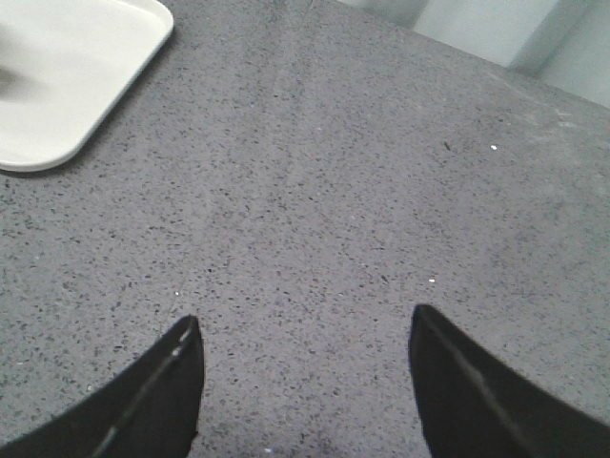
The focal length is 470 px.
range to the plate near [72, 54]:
36.6 cm
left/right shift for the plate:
17.9 cm left
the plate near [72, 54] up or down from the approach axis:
up
